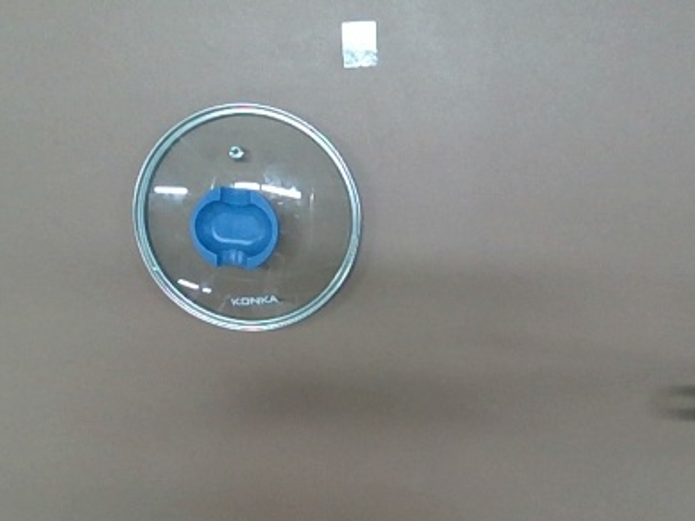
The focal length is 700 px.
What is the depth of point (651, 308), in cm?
54.6
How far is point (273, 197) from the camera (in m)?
0.526
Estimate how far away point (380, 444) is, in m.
0.578
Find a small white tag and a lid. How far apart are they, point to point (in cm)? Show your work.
Small white tag: at (357, 45), depth: about 49.9 cm
Lid: at (246, 237), depth: about 49.1 cm
Offset across the image: about 16.0 cm
Depth offset = 49.9 - 49.1 = 0.8 cm
Total distance = sqrt(offset across the image^2 + depth offset^2) = sqrt(16.0^2 + 0.8^2) = 16.0 cm
